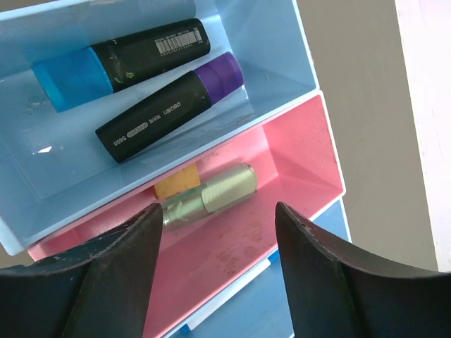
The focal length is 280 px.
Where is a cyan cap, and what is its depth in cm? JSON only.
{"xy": [74, 80], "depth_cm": 14.6}
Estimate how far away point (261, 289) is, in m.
0.237
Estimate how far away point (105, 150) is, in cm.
17.1
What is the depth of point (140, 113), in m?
0.167
